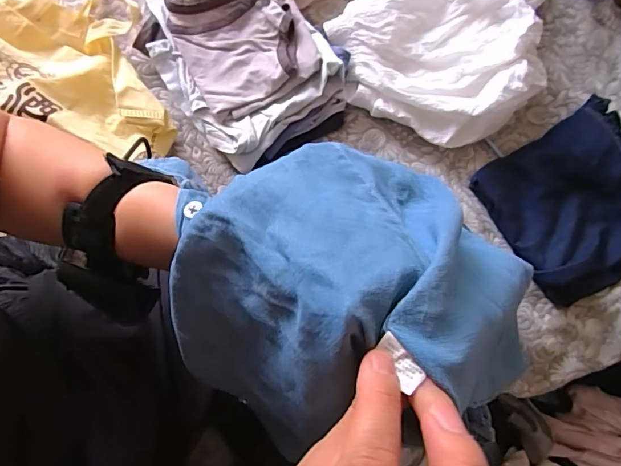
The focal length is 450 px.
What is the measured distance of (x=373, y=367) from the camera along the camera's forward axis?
172mm

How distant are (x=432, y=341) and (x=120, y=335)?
0.308 m

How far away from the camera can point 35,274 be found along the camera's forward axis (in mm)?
430

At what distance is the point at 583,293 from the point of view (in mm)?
538

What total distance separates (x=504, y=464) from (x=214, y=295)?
0.783 m

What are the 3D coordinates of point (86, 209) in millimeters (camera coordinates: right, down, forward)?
(-141, -15, 292)

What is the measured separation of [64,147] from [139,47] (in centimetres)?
35.4

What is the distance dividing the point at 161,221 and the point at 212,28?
0.385 meters

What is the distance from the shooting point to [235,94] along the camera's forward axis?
0.560 m

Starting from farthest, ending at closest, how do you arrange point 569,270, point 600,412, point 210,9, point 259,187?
point 600,412 → point 210,9 → point 569,270 → point 259,187

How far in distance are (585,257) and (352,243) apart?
436 millimetres

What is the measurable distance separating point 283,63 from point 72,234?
34.3 centimetres

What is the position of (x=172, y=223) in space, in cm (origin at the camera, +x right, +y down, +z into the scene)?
(-8.6, -0.6, 28.8)

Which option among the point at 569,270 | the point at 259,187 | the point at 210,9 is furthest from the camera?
the point at 210,9

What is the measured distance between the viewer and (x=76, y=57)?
0.617 metres

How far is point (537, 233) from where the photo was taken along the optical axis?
0.548m

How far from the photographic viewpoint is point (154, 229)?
289mm

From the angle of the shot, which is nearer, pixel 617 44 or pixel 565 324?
pixel 565 324

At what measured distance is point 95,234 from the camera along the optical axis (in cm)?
29.5

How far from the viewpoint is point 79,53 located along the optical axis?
0.623 metres

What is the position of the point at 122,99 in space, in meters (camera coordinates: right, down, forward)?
(-0.223, -0.158, 0.549)

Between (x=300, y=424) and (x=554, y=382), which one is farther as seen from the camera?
(x=554, y=382)

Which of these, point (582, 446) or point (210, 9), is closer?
point (210, 9)
